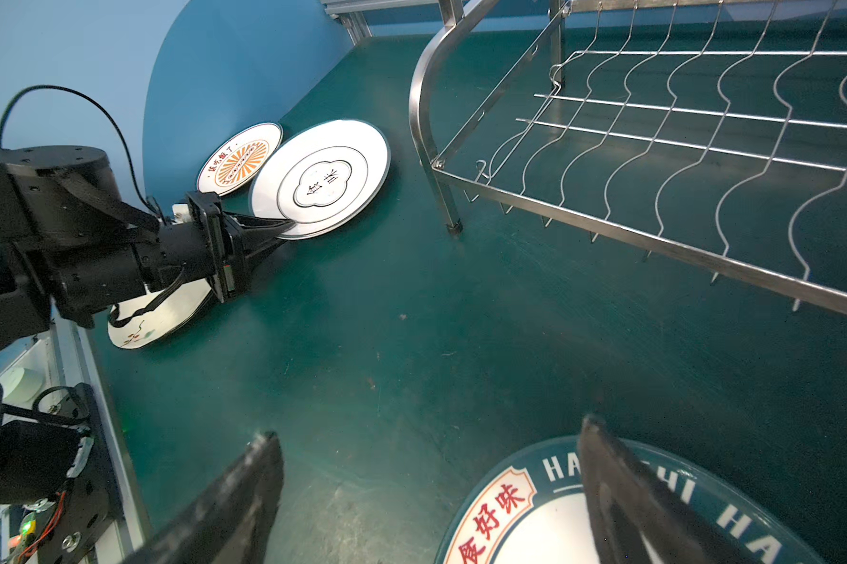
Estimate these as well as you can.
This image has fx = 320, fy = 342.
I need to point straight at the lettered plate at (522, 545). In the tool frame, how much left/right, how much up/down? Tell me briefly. Move 0.059 m right and 0.133 m down.
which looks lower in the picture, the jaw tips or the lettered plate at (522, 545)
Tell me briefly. In the picture, the lettered plate at (522, 545) appears lower than the jaw tips.
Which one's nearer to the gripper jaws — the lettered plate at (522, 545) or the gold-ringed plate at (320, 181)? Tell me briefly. Pretty sure it's the lettered plate.
